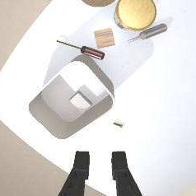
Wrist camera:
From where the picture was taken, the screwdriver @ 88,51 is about 34.6 centimetres away.
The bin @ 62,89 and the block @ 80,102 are 5.8 centimetres apart.
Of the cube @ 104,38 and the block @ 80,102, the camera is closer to the cube.
